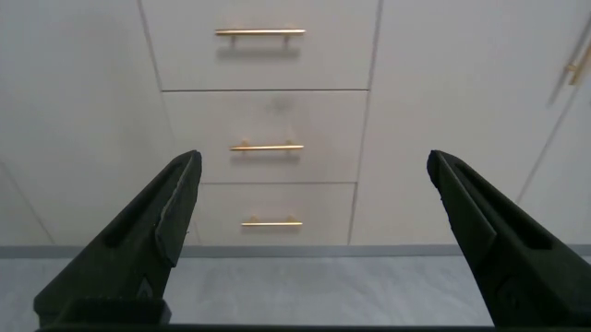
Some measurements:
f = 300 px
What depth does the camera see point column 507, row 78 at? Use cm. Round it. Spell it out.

Fifty-seven centimetres.

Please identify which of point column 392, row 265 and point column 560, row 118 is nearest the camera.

Point column 560, row 118.

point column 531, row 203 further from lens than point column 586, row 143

Yes.

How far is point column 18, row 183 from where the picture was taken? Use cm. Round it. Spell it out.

Seventy-three centimetres.

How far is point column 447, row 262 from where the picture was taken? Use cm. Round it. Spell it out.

Eighty-four centimetres.

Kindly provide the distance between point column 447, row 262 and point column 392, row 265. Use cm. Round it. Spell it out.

Fifteen centimetres.

